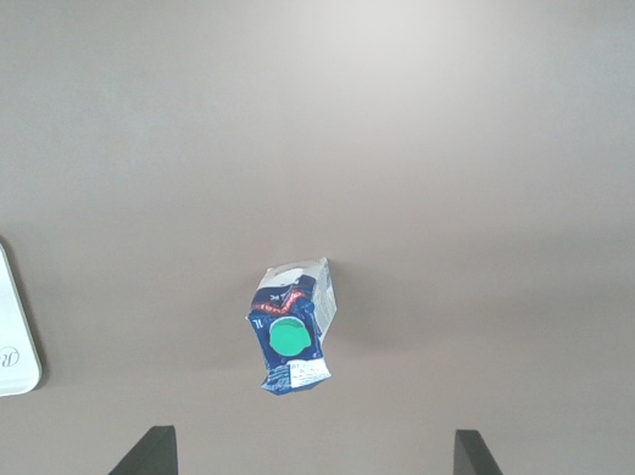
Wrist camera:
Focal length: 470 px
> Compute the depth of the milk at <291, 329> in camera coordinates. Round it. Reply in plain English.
Roughly 40 cm.
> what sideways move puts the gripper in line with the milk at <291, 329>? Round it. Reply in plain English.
Looks like 4 cm left.
